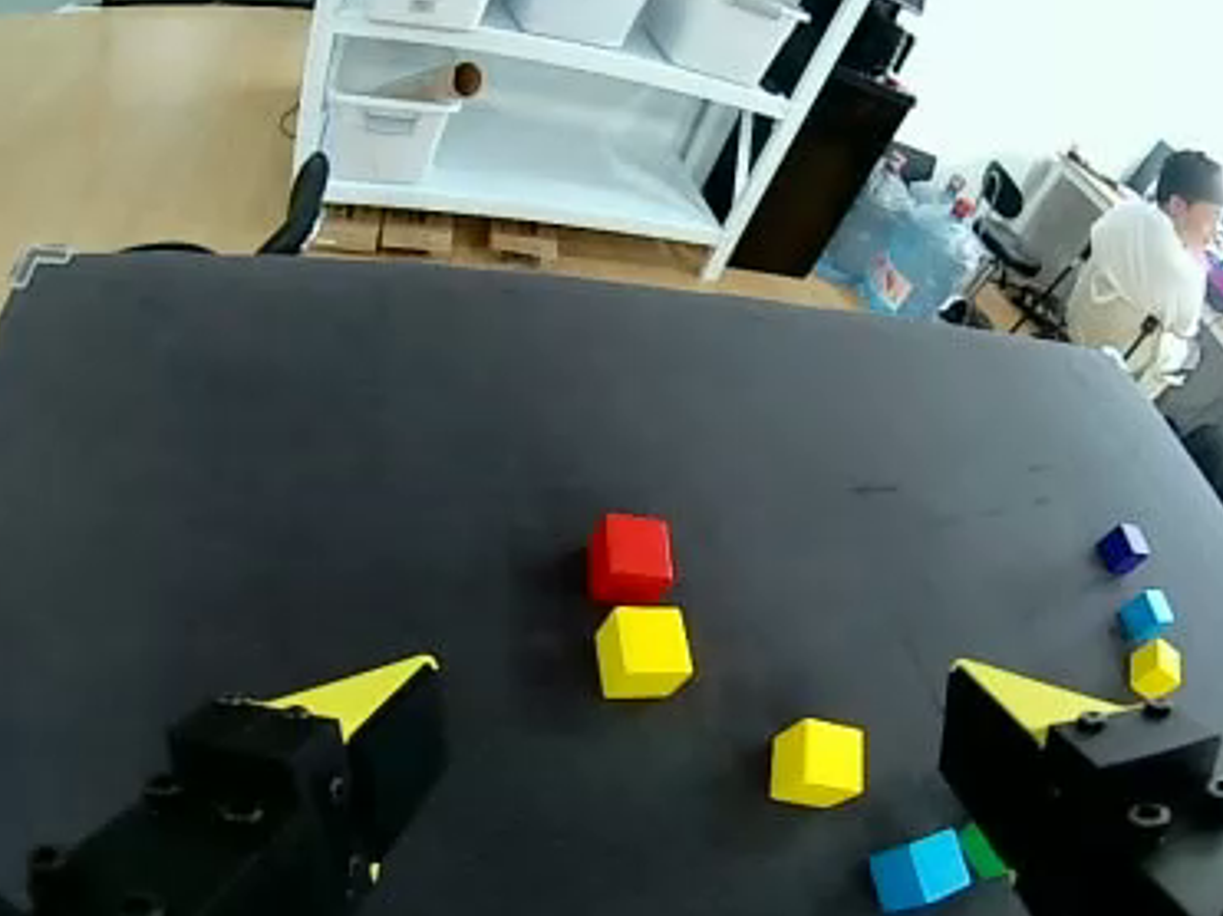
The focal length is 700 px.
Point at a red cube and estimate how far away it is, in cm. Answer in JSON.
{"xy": [631, 555], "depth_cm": 29.9}
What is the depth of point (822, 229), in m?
2.07
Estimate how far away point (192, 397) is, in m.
0.28
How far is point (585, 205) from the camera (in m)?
1.70
